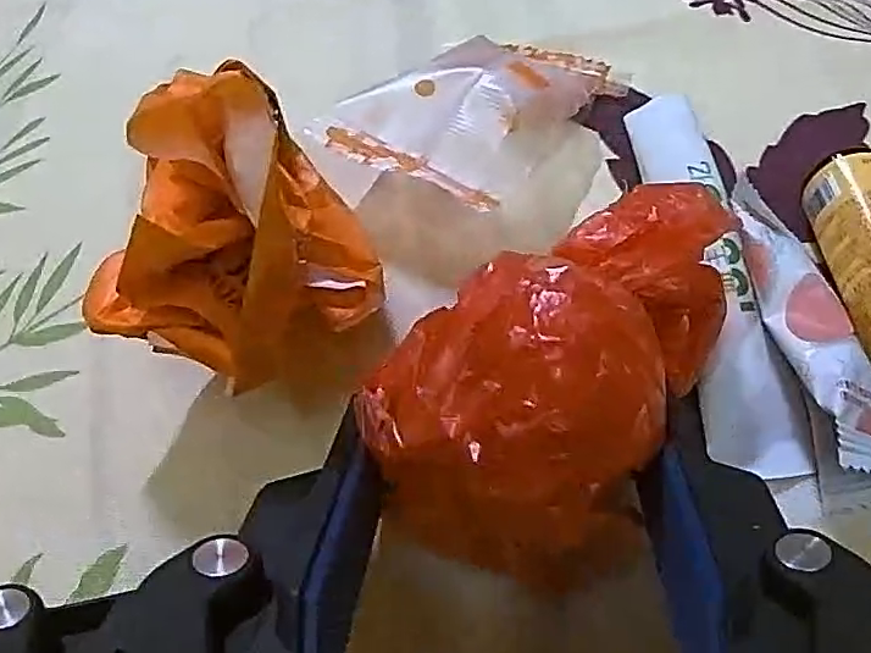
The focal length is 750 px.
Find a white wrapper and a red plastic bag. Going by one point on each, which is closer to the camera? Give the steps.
White wrapper: at (753, 413), depth ≈ 13.4 cm
Red plastic bag: at (515, 413), depth ≈ 9.6 cm
Compare the depths: 9.6 < 13.4
Answer: red plastic bag
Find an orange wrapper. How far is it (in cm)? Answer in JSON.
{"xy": [244, 253], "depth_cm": 11.2}
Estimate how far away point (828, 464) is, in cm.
12.9
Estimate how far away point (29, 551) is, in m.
0.114
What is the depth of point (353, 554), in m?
0.090
